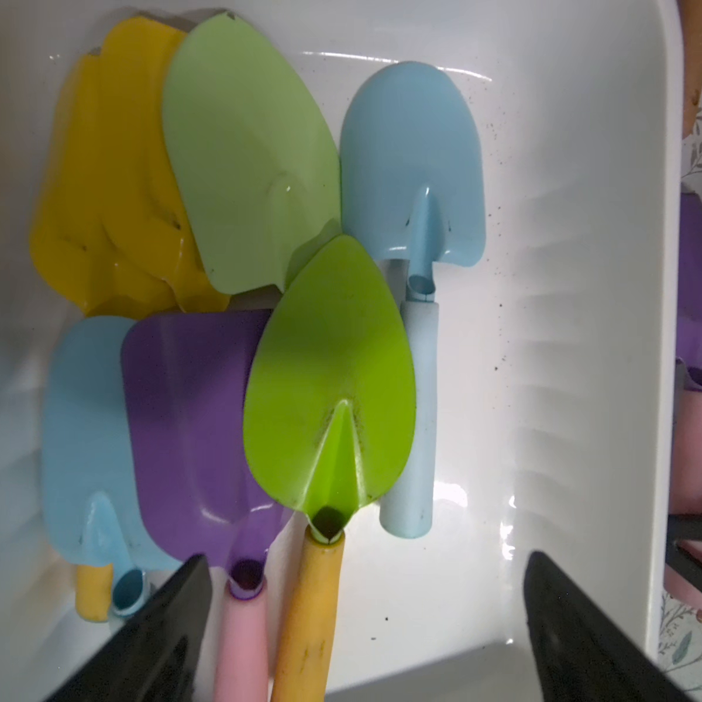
Compared with the spot now at the image centre, does the pink handle near <243, 647> slip out of the picture earlier or later when the camera turns right?
A) later B) earlier
B
If you covered the half of the photo that does show the pink handle near <243, 647>, which half would stay visible, right or left?
A) left B) right
B
